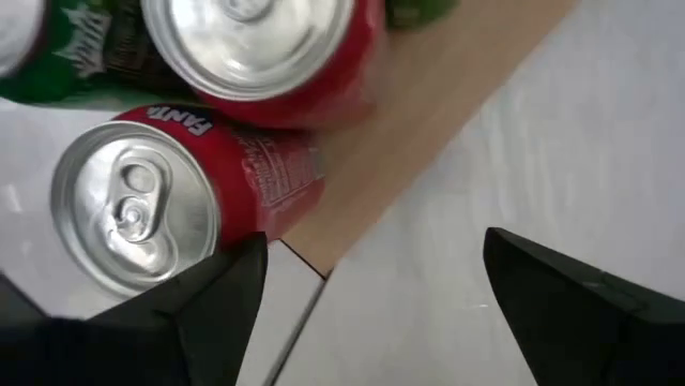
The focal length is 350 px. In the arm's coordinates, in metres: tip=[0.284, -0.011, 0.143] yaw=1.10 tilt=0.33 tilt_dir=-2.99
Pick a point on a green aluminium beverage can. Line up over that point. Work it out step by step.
Green aluminium beverage can: at (81, 62)
Where the gripper would land: (393, 208)
Offset right in the image ~ -0.089 m
Offset up in the image ~ 0.058 m
Image right, in the arm's axes = (cos(yaw), sin(yaw)) = (cos(1.10), sin(1.10)) = (0.454, 0.891)
Image up, in the arm's axes = (-sin(yaw), cos(yaw)) = (-0.891, 0.454)
Move = offset right * image right + offset up * image up = -0.089 * (0.454, 0.891) + 0.058 * (-0.891, 0.454) = (-0.092, -0.053) m
New position = tip + move = (0.284, -0.011) + (-0.092, -0.053) = (0.192, -0.064) m
Length of the move = sqrt((-0.092)**2 + (-0.053)**2) = 0.106 m
Lined up already (within 0.02 m)? 0.106 >= 0.02, so no
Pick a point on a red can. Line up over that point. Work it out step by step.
Red can: at (279, 59)
Where the gripper would land: (393, 208)
Offset right in the image ~ -0.024 m
Offset up in the image ~ 0.054 m
Image right, in the arm's axes = (cos(yaw), sin(yaw)) = (cos(1.10), sin(1.10)) = (0.454, 0.891)
Image up, in the arm's axes = (-sin(yaw), cos(yaw)) = (-0.891, 0.454)
Move = offset right * image right + offset up * image up = -0.024 * (0.454, 0.891) + 0.054 * (-0.891, 0.454) = (-0.059, 0.003) m
New position = tip + move = (0.284, -0.011) + (-0.059, 0.003) = (0.225, -0.008) m
Length of the move = sqrt((-0.059)**2 + 0.003**2) = 0.059 m
Lined up already (within 0.02 m)? 0.059 >= 0.02, so no
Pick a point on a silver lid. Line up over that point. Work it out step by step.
Silver lid: at (246, 47)
Where the gripper would land: (393, 208)
Offset right in the image ~ -0.033 m
Offset up in the image ~ 0.058 m
Image right, in the arm's axes = (cos(yaw), sin(yaw)) = (cos(1.10), sin(1.10)) = (0.454, 0.891)
Image up, in the arm's axes = (-sin(yaw), cos(yaw)) = (-0.891, 0.454)
Move = offset right * image right + offset up * image up = -0.033 * (0.454, 0.891) + 0.058 * (-0.891, 0.454) = (-0.067, -0.003) m
New position = tip + move = (0.284, -0.011) + (-0.067, -0.003) = (0.217, -0.014) m
Length of the move = sqrt((-0.067)**2 + (-0.003)**2) = 0.067 m
Lined up already (within 0.02 m)? 0.067 >= 0.02, so no
